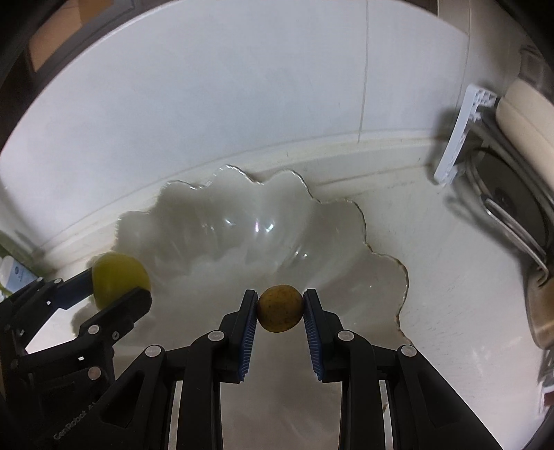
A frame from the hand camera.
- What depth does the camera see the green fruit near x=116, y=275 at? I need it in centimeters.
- 10.2 centimeters
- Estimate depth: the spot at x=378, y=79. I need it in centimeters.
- 17.0 centimeters
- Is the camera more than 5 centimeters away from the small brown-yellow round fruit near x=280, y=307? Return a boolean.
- True
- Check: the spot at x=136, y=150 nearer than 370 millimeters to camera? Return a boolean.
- True
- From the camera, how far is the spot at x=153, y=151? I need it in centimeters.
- 18.7 centimeters
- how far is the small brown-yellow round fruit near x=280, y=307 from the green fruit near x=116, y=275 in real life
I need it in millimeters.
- 103 millimeters
